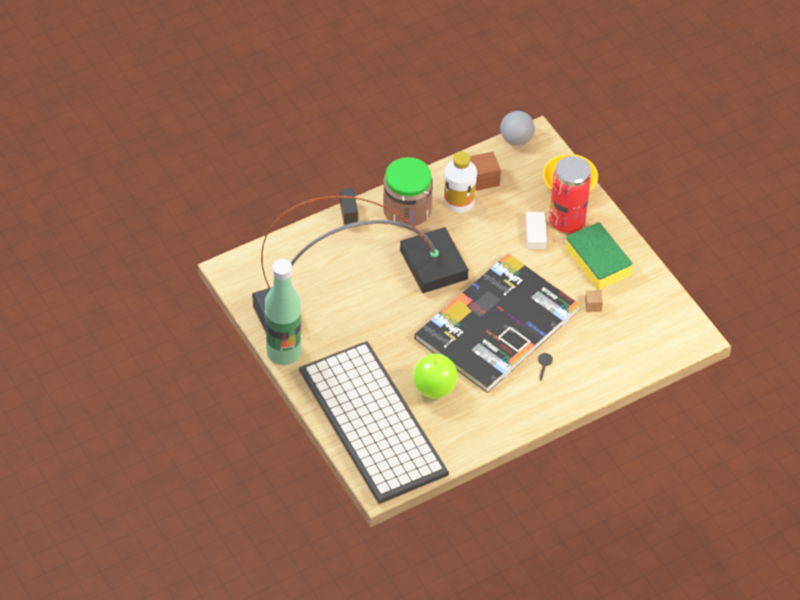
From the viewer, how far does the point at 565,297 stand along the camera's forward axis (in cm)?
459.9

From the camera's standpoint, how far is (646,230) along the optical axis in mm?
5936

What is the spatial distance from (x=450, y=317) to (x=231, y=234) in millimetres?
1424

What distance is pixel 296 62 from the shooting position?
6.22 m

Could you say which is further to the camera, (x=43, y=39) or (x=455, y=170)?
(x=43, y=39)

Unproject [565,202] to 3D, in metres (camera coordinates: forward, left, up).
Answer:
(4.636, -0.288, 0.170)

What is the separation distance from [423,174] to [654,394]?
119.9 centimetres

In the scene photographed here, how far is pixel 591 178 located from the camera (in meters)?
4.77

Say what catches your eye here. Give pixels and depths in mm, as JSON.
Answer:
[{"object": "jar", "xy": [408, 191], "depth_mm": 4631}]

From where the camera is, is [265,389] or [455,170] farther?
[265,389]

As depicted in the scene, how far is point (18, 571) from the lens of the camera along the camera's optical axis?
5356 mm

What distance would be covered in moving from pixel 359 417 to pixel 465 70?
1.94 metres

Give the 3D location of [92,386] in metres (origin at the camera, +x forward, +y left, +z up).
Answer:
(5.641, 0.651, -0.183)

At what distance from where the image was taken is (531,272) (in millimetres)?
4631

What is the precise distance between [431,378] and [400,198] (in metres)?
0.38

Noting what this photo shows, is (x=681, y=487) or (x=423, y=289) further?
(x=681, y=487)

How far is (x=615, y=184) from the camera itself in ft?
19.74

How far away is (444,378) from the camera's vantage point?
4.43 m
